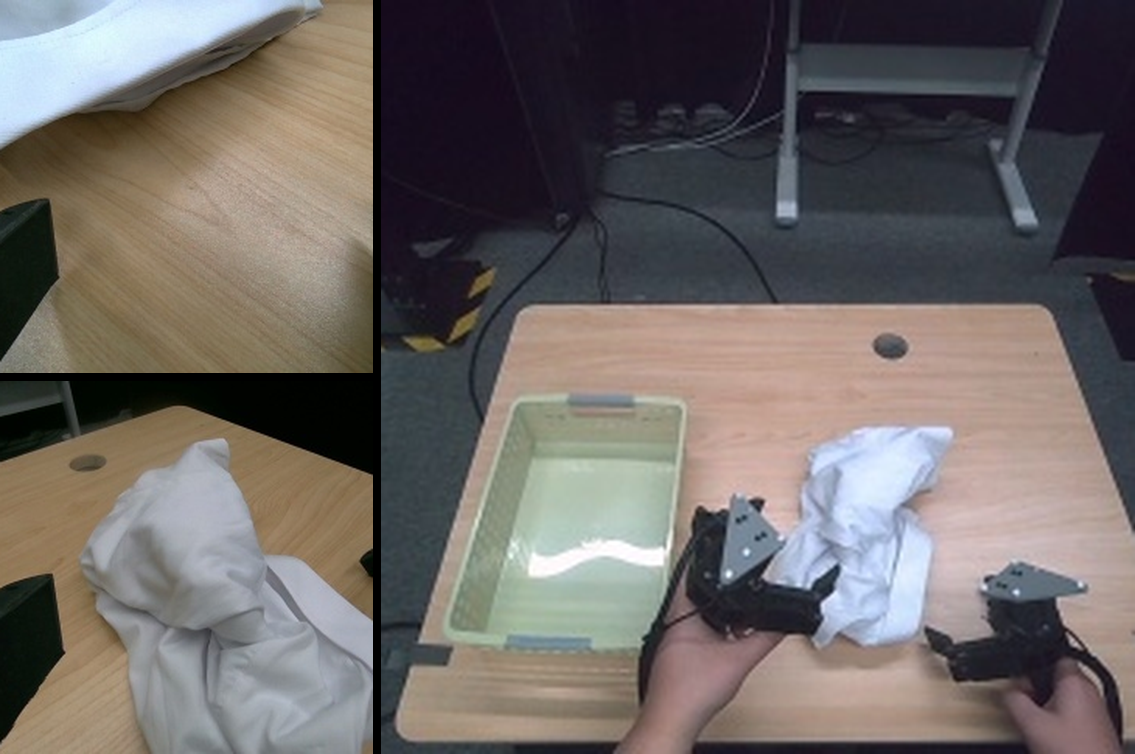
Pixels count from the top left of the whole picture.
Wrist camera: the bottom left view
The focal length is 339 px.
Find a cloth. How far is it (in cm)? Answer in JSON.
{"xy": [212, 614], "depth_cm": 18.4}
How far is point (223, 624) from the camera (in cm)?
18.8
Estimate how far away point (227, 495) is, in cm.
23.7
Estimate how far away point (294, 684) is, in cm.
18.2
